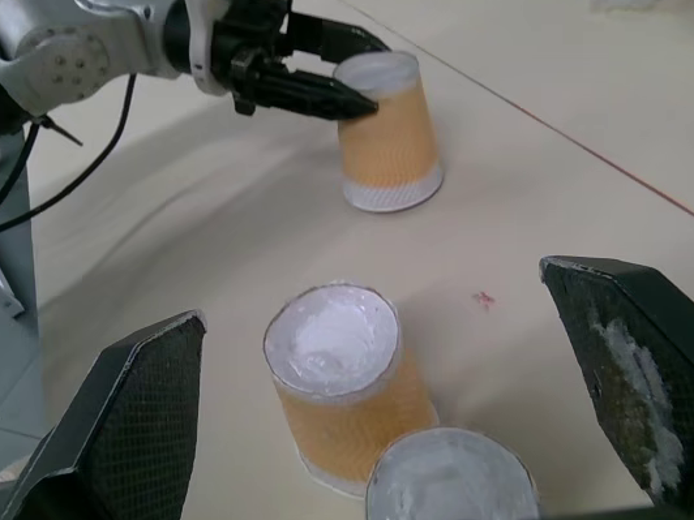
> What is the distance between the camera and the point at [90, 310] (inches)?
13.4
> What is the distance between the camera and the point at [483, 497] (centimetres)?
14.9
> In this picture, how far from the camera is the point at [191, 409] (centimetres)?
8.8
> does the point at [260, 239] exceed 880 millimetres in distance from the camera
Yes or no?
no
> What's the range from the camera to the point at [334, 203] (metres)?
0.370
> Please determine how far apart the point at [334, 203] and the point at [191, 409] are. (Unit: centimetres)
29.0
